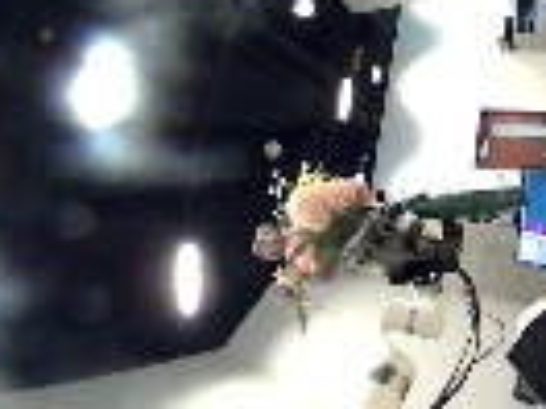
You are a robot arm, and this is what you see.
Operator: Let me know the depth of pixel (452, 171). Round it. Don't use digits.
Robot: three hundred seventy-seven centimetres
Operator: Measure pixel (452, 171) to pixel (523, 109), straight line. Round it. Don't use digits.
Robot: one hundred thirty-one centimetres
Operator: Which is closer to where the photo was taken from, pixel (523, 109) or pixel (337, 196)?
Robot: pixel (337, 196)
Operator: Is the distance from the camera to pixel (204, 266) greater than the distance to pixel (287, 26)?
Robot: nope
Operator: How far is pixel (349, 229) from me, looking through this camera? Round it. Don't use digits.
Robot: fifty-four centimetres
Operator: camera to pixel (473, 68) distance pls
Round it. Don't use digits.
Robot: three hundred seventy-five centimetres
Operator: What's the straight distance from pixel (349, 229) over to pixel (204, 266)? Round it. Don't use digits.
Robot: three hundred six centimetres
